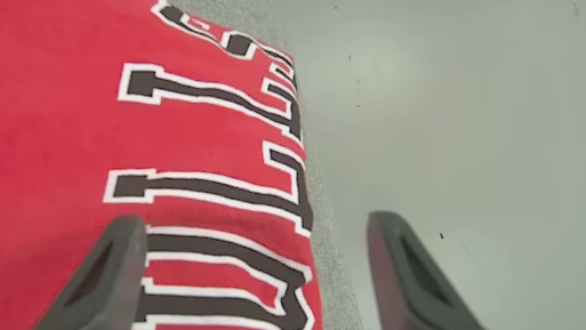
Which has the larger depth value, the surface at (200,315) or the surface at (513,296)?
the surface at (513,296)
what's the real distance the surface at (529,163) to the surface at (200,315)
90.5 centimeters
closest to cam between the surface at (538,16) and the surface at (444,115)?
the surface at (444,115)
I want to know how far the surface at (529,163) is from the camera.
94.6 centimeters
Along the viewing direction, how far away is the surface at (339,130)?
81.1 centimeters
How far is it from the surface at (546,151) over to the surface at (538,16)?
27.2 centimeters
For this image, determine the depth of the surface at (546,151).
97.2 centimeters
